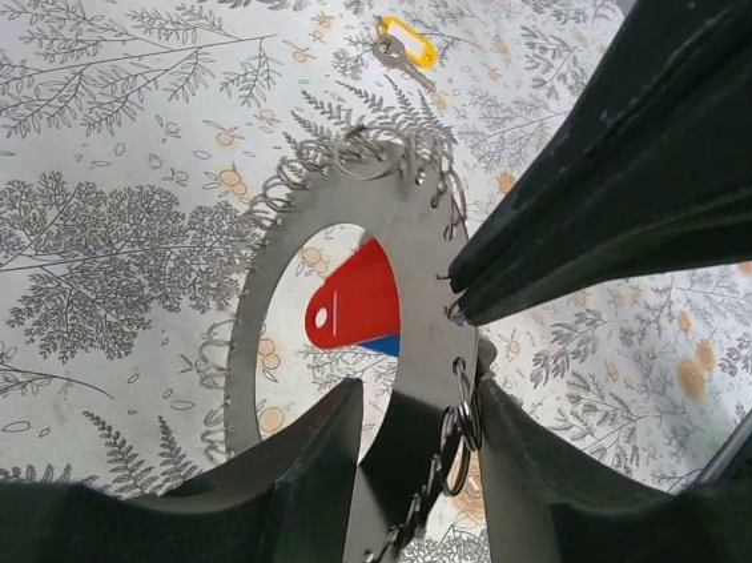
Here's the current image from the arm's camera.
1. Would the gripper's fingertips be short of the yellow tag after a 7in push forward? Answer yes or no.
yes
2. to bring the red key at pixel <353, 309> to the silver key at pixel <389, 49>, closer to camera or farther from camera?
farther
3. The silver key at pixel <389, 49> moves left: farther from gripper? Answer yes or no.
yes
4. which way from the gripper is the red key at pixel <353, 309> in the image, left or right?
left
